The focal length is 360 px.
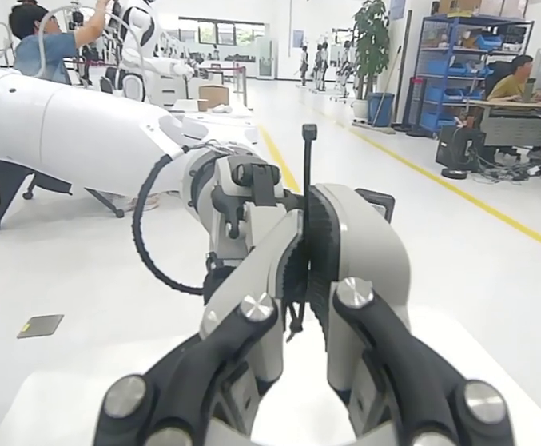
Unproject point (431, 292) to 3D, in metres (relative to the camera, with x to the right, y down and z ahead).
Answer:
(0.832, 0.351, 1.756)

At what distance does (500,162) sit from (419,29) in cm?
226.8

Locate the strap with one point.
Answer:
(308,160)

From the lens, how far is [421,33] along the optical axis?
4.559 m

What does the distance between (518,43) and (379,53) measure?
182.4 cm

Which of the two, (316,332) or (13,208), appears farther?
(13,208)

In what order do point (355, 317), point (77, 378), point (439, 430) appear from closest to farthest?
1. point (439, 430)
2. point (355, 317)
3. point (77, 378)

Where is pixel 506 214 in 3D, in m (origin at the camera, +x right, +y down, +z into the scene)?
(1.870, -0.067, 2.613)

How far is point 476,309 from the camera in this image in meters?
1.624

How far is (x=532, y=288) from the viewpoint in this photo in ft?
5.784

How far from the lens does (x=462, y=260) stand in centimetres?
201.0

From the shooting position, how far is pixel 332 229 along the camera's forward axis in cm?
10.5

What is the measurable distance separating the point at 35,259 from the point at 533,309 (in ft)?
8.306

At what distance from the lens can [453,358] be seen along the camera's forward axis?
1.624 feet

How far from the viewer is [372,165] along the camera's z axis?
147.21 inches

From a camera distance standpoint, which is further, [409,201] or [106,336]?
[409,201]

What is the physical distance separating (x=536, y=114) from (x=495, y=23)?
1537 mm

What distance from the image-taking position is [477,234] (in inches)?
91.30
